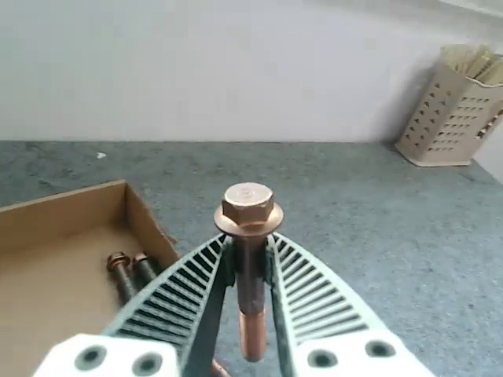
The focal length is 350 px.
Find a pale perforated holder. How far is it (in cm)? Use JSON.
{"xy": [456, 106], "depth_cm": 56.1}
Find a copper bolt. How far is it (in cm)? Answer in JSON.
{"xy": [249, 211], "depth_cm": 11.2}
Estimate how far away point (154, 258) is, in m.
0.32
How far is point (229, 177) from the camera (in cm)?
46.7
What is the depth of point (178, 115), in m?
0.48
